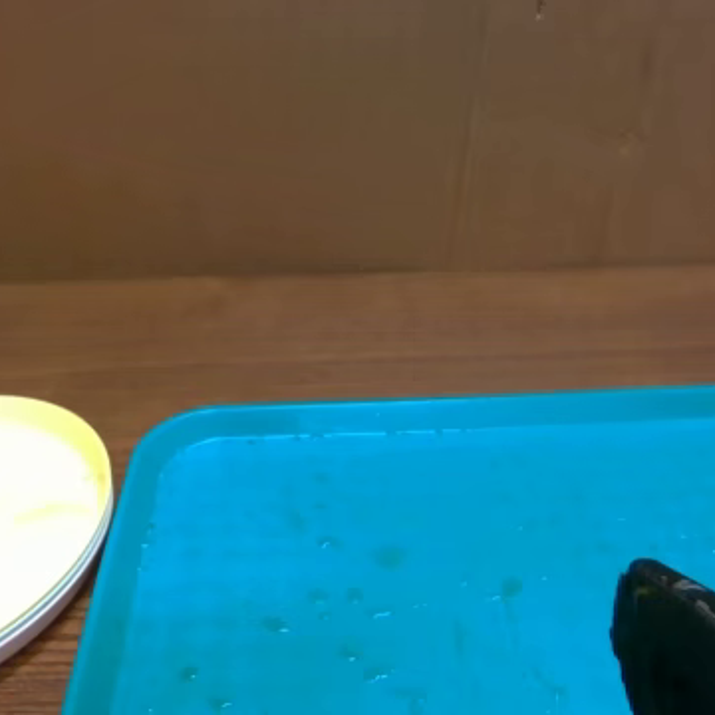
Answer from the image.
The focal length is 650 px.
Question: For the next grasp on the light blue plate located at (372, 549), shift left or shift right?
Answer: Right

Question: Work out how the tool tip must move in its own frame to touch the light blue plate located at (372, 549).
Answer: 3.4cm right, 14.7cm down and 16.8cm forward

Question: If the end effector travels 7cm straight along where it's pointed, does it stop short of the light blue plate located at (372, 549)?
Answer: Yes

